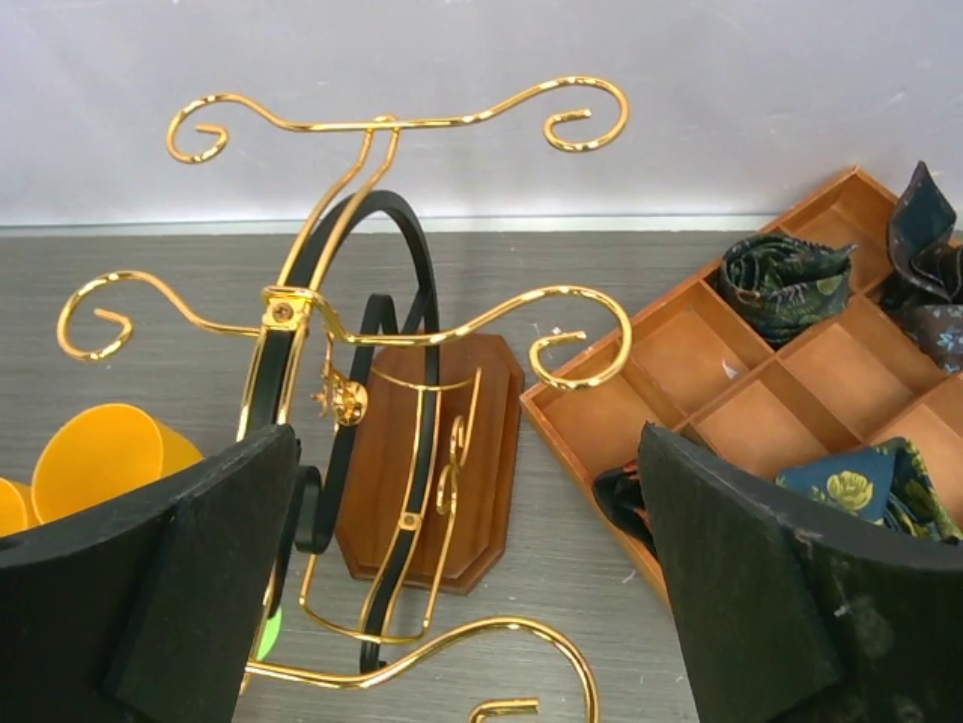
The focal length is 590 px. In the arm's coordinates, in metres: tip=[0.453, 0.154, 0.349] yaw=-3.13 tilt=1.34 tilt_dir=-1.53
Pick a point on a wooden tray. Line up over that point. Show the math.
Wooden tray: pixel (850, 384)
Spot straight below the gripper: (533, 586)
Offset right in the picture ≈ 0.258 m
Offset up in the picture ≈ 0.142 m
Picture right, in the arm's axes = (cos(yaw), sin(yaw)) = (cos(-3.13), sin(-3.13)) = (-1.000, -0.012)
Picture up, in the arm's axes = (-sin(yaw), cos(yaw)) = (0.012, -1.000)
Move = offset right × picture right + offset up × picture up = 0.258 × (-1.000, -0.012) + 0.142 × (0.012, -1.000) = (-0.256, -0.145) m
New position = tip + move = (0.453, 0.154) + (-0.256, -0.145) = (0.197, 0.009) m
Length of the move = √((-0.256)² + (-0.145)²) = 0.294 m
Already lined up (within 0.02 m)? 0.294 ≥ 0.02, so no
